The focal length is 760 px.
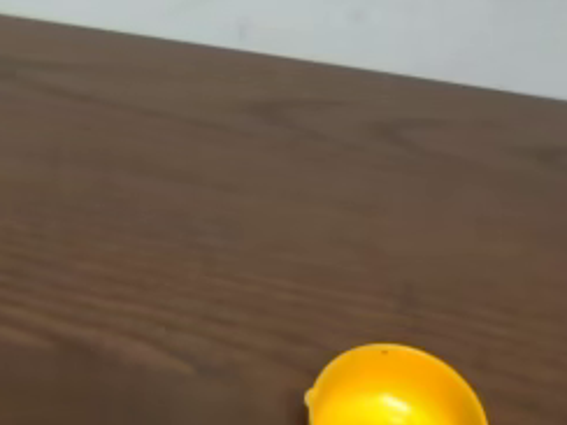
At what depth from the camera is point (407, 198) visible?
0.456 metres

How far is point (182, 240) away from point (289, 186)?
86 millimetres

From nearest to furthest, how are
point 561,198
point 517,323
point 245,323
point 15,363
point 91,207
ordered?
point 15,363 < point 245,323 < point 517,323 < point 91,207 < point 561,198

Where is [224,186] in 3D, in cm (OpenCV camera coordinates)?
(-3.5, -1.5, 43.9)

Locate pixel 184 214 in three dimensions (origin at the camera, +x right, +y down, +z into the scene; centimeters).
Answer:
(-5.4, 0.1, 41.0)

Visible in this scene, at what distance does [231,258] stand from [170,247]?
1.24 inches

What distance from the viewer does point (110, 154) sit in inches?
17.75

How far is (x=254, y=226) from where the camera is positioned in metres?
0.411

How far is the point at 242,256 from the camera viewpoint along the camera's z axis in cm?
38.8

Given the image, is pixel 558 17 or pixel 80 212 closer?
pixel 80 212

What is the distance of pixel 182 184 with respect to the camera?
1.420ft

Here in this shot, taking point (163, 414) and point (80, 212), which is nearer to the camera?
point (163, 414)

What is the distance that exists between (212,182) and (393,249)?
0.111 meters

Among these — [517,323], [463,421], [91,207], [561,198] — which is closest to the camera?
[463,421]

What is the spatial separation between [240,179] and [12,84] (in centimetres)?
18.2

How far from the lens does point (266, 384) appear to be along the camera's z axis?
320 millimetres

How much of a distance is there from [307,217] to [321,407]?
0.155 metres

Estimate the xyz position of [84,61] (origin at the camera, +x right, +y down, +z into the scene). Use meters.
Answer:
(-0.148, -0.113, 0.551)

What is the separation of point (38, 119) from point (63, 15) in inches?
6.58

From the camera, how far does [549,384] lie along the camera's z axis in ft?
1.133

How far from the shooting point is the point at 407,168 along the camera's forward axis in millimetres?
485

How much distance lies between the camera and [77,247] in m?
0.374
